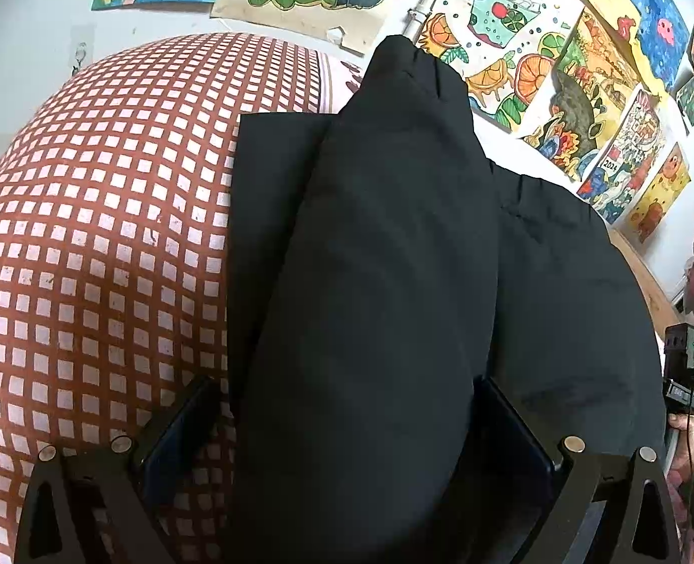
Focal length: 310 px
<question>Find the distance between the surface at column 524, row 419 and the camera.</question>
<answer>0.074 meters</answer>
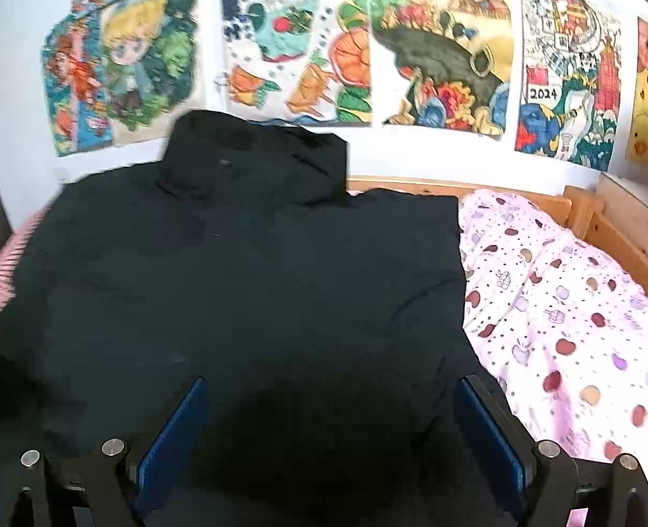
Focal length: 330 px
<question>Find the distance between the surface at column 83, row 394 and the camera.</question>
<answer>0.176 meters</answer>
